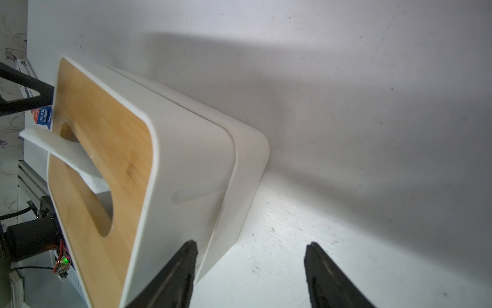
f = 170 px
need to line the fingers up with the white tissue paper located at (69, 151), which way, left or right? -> left
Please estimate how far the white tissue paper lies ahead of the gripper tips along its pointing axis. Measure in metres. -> 0.060 meters
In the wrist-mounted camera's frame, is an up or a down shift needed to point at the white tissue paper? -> up
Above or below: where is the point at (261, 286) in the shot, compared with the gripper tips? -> below
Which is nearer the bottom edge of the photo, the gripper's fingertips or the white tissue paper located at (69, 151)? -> the gripper's fingertips
